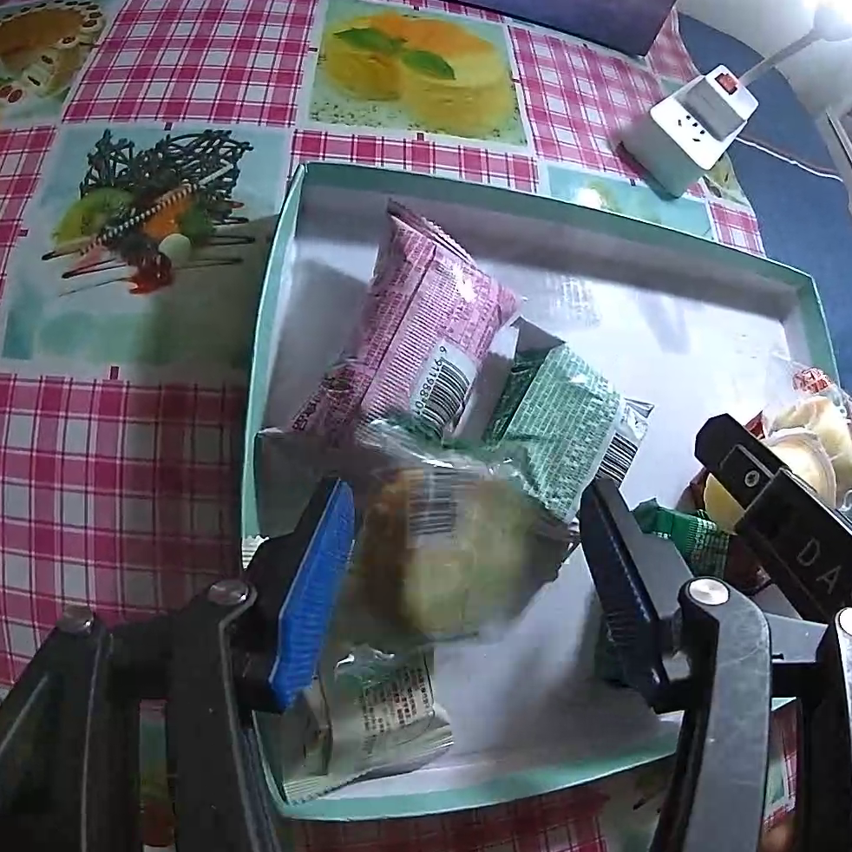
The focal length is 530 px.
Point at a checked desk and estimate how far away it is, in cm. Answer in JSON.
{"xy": [119, 454], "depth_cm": 16.1}
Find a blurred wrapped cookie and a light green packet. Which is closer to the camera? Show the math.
Blurred wrapped cookie: at (448, 558), depth: about 15.1 cm
Light green packet: at (561, 419), depth: about 18.8 cm
Comparison: 15.1 < 18.8
Answer: blurred wrapped cookie
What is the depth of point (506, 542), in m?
0.165
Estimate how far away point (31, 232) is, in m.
0.171
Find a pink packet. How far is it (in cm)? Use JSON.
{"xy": [414, 324], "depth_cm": 17.0}
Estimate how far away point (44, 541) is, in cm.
14.0
